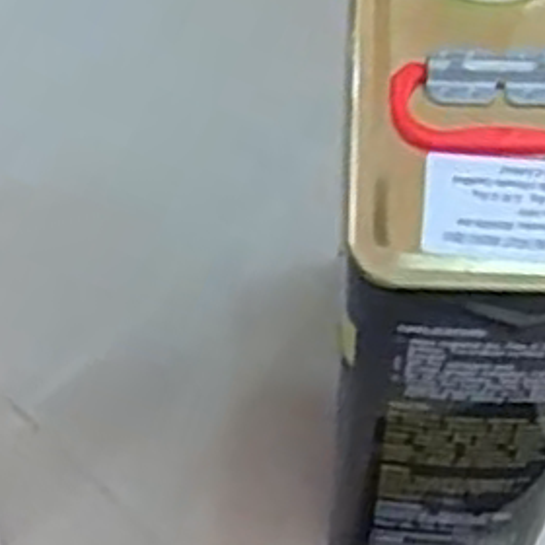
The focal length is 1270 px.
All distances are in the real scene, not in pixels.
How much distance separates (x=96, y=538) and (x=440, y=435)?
0.192 meters

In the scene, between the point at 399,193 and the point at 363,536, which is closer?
the point at 399,193

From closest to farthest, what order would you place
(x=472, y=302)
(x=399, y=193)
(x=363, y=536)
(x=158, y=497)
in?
(x=472, y=302) → (x=399, y=193) → (x=363, y=536) → (x=158, y=497)

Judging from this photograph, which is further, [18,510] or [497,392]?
[18,510]

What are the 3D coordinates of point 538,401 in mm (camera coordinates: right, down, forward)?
(81, 40, 383)

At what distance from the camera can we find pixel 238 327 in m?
0.639

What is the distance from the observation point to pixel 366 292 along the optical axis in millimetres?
342

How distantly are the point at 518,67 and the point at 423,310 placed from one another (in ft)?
0.264

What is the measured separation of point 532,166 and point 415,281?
0.177 ft

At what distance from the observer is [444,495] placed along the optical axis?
0.452m

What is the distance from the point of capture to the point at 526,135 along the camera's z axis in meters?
0.358

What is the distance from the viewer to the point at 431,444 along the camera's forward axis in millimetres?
415

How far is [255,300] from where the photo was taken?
0.646 meters

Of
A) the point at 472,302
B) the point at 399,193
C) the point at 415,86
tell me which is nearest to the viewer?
the point at 472,302

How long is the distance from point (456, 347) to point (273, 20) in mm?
519

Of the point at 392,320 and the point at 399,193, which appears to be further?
the point at 399,193

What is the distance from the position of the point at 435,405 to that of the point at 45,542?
219mm

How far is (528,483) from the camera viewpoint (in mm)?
438

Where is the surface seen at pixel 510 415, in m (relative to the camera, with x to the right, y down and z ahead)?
(0.075, 0.045, 0.393)

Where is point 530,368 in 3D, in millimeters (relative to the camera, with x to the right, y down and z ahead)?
(75, 28, 366)

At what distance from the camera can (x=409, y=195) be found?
0.424 m

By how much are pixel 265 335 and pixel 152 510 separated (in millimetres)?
113

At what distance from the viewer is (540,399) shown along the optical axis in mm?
382
